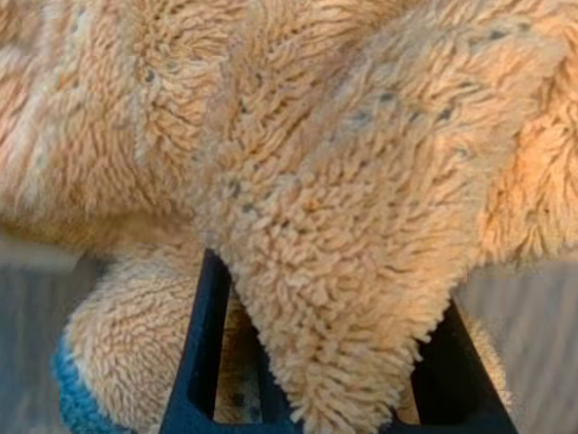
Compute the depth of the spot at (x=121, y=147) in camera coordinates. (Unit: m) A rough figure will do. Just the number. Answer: 0.12
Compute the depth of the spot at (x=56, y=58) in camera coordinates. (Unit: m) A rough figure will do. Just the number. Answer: 0.12
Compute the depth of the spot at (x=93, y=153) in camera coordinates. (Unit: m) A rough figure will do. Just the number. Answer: 0.12
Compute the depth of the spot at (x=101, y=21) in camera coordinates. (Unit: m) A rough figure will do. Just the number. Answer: 0.12
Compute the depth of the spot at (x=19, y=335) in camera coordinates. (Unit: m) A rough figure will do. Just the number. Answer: 0.17
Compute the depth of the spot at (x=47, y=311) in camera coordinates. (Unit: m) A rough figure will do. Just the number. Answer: 0.17
